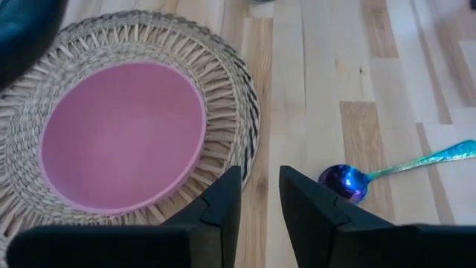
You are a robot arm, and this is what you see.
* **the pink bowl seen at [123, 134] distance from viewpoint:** 277 mm
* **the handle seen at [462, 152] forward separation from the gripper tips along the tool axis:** 155 mm
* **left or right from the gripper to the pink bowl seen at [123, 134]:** Left
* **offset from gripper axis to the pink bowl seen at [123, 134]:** Left: 146 mm, down: 37 mm
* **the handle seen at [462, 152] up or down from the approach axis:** Down
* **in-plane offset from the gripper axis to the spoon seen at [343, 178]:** Right: 96 mm, down: 69 mm
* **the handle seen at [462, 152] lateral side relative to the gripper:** Right
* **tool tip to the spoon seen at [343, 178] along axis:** 121 mm
